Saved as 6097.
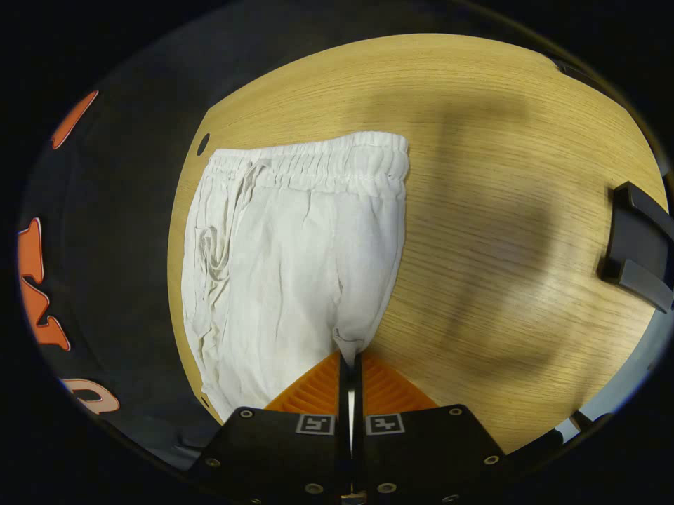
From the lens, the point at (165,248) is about 18.6 inches away.
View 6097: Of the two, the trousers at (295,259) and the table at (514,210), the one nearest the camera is the table.
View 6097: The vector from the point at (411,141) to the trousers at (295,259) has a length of 4.6 inches.
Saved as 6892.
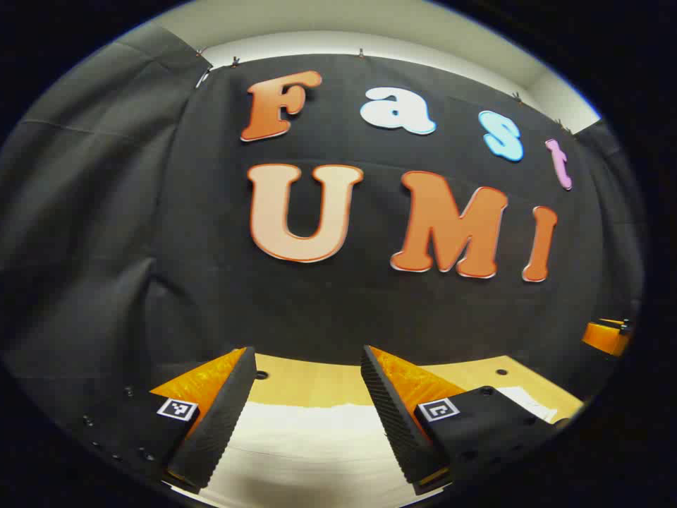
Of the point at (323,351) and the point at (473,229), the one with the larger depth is the point at (323,351).
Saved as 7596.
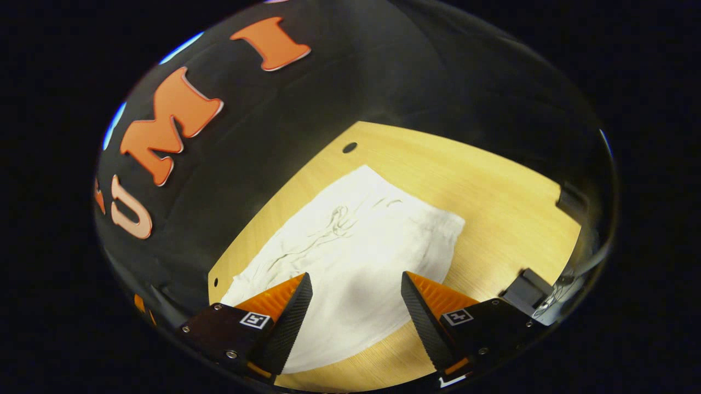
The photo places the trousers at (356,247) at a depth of 11.7 inches.
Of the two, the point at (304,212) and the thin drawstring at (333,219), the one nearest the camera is the thin drawstring at (333,219).
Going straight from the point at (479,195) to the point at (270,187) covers 25.4 inches.
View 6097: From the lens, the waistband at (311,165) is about 6.1 inches away.
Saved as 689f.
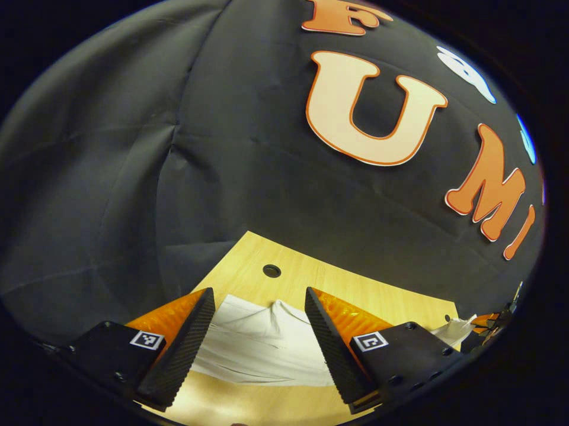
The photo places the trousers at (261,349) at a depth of 12.6 inches.
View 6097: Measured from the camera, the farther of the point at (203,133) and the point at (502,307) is the point at (203,133).
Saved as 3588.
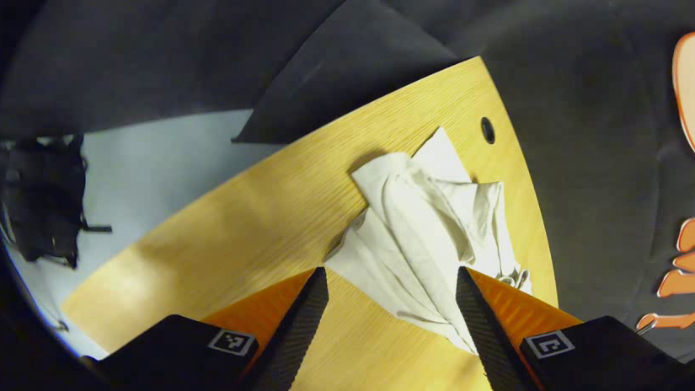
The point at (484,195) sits 14.6 inches from the camera.
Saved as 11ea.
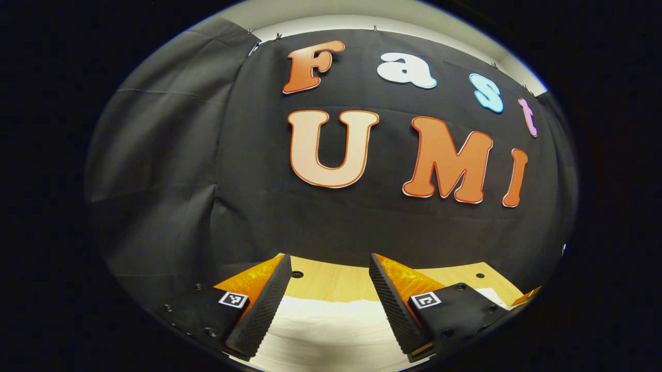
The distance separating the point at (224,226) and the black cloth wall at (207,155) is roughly 14.5 inches.
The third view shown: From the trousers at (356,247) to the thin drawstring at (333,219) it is 3.6 inches.
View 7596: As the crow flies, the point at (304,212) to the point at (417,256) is 12.0 inches.
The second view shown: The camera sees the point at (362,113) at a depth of 23.6 inches.
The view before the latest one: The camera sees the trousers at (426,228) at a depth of 11.2 inches.
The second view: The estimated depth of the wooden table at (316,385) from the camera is 22.0 inches.
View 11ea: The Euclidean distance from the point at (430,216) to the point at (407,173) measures 7.9 inches.
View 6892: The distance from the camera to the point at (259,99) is 24.5 inches.
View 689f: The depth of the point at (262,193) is 23.8 inches.
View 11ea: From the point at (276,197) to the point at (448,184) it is 27.7 inches.
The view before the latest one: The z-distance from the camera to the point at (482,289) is 4.4 inches.
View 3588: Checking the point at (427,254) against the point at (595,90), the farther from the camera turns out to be the point at (595,90).
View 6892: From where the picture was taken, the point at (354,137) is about 24.2 inches away.
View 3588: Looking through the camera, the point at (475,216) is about 14.6 inches away.
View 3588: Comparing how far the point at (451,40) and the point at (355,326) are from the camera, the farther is the point at (451,40).
